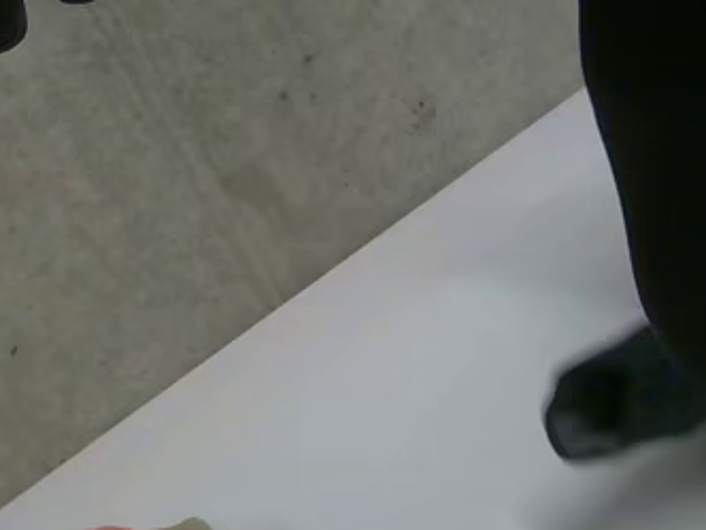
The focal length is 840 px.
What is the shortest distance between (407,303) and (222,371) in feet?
0.55

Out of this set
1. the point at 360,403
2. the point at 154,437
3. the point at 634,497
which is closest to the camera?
the point at 634,497

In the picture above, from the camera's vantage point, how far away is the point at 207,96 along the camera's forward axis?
0.69m

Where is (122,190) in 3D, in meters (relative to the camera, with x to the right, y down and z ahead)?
(-0.189, -0.061, 0.667)

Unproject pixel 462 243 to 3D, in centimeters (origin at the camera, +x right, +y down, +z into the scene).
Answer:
(7.9, -1.6, 64.1)

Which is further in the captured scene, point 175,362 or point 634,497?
point 175,362

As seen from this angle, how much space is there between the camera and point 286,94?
72.5cm

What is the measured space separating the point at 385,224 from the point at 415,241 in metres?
0.08

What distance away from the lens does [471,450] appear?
399mm

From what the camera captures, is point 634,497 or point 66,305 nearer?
point 634,497

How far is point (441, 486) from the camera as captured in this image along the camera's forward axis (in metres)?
0.39

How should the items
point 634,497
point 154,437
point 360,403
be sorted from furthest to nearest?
point 154,437
point 360,403
point 634,497

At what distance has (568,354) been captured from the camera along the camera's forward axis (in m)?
0.43

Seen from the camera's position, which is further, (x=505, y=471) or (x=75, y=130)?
(x=75, y=130)

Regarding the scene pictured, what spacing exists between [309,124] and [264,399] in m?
0.28

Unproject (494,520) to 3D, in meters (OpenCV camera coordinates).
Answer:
(0.056, 0.104, 0.349)

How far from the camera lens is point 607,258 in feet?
1.65

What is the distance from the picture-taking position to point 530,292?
0.51 m

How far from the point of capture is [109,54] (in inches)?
25.73

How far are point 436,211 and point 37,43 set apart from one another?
36.1cm

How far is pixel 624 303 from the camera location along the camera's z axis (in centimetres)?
45.1

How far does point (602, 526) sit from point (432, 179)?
0.51 metres

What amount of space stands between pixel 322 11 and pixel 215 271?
0.24 metres
